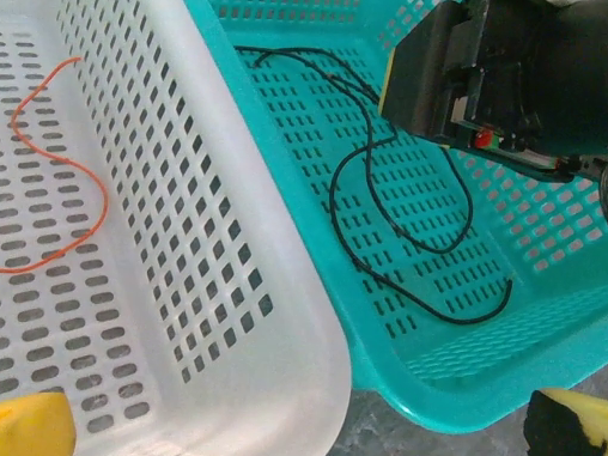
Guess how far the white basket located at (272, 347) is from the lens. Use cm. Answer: 15.8 centimetres
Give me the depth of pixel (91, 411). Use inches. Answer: 7.8 inches
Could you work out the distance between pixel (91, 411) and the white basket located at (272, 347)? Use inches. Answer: 3.9 inches
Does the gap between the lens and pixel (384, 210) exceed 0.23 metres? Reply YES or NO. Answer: YES
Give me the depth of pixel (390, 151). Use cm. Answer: 37.5 centimetres
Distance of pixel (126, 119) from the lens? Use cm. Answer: 23.5 centimetres
